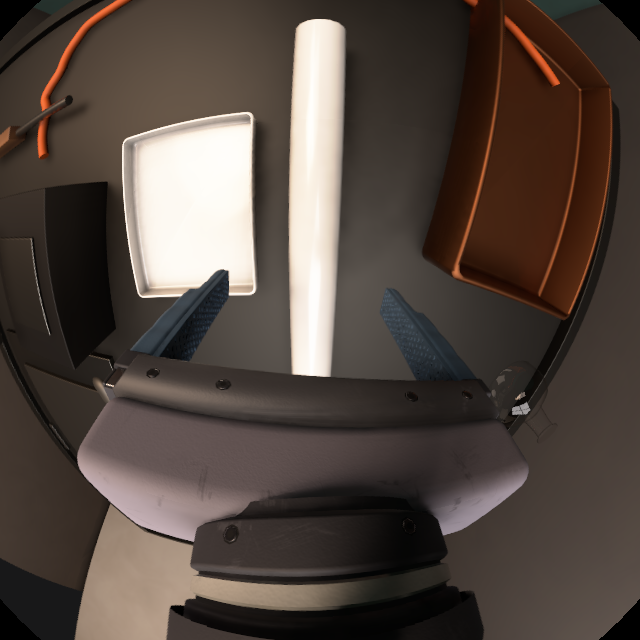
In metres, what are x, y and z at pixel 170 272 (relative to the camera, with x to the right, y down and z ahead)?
(-0.187, -0.059, 0.278)

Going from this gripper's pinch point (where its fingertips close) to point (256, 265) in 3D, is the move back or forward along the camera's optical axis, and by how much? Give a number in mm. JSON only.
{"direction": "forward", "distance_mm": 68}

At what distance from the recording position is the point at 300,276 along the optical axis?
0.810 ft

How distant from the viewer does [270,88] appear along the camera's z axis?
19.2cm

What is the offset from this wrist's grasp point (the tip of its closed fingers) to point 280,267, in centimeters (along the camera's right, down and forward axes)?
(-3.5, -3.8, 8.3)

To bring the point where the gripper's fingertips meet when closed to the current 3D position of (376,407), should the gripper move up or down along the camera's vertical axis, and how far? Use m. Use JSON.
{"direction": "down", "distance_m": 0.049}

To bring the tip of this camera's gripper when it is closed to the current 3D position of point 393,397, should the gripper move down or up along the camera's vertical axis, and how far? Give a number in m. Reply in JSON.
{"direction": "down", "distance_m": 0.047}

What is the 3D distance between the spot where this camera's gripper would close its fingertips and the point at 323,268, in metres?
0.047

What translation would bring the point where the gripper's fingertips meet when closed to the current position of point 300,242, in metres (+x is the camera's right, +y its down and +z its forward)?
(-0.008, -0.049, 0.025)

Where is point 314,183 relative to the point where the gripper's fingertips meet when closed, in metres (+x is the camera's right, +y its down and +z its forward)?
(0.006, -0.097, -0.003)

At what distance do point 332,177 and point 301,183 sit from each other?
0.028m

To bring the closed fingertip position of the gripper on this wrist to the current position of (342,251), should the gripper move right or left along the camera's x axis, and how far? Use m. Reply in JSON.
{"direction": "right", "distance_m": 0.036}

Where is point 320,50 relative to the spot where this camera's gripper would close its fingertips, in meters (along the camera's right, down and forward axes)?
(0.011, -0.221, -0.068)

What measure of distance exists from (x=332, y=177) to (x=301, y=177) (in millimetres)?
28

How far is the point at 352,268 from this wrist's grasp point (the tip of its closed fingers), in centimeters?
10.8

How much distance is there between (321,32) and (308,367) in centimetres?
36.3

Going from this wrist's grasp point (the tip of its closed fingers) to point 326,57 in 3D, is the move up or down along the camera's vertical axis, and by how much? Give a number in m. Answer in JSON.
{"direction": "up", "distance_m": 0.214}

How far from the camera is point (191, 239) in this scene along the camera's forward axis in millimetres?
263

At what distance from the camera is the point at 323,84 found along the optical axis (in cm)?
15.8

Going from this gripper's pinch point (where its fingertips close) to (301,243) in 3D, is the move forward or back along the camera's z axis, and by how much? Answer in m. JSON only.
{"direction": "forward", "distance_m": 0.025}
